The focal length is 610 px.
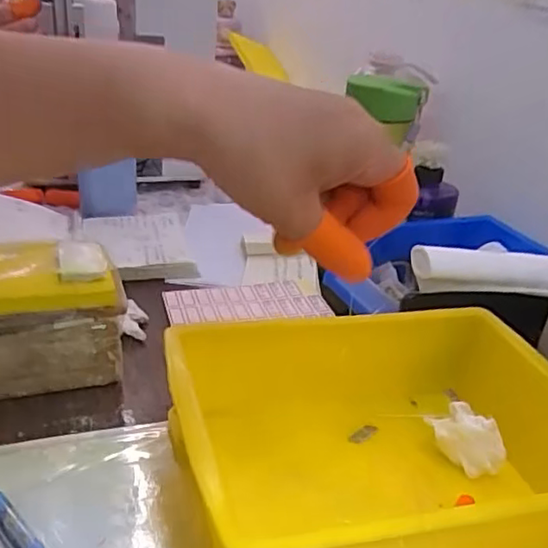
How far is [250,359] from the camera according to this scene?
1.320ft

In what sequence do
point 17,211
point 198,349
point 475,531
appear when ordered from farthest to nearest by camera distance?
point 17,211, point 198,349, point 475,531

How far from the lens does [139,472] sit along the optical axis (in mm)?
363

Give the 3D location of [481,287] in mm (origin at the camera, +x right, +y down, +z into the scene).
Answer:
(156, 12, 475)

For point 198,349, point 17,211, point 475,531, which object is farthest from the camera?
point 17,211

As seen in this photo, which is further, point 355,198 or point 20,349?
point 20,349

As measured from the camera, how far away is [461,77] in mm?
679

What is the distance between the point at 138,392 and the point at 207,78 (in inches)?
10.53

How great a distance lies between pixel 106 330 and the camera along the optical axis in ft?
1.36

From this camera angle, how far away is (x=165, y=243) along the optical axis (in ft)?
2.14

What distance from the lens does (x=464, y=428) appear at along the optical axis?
15.43 inches

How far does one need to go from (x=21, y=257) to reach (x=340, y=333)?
22.5 centimetres

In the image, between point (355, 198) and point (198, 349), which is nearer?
point (355, 198)

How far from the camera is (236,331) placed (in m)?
0.39

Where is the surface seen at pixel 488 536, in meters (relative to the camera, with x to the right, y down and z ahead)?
(0.103, 0.127, 0.291)

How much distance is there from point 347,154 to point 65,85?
112 millimetres

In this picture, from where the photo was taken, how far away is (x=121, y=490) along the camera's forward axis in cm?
34.9

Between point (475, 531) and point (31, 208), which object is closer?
point (475, 531)

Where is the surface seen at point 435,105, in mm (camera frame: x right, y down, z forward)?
(174, -181, 706)

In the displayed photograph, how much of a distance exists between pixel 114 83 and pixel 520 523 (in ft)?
0.87

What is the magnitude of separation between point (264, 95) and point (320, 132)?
0.087ft

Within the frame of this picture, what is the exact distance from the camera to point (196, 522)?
33.3 centimetres

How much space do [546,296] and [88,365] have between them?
0.34m
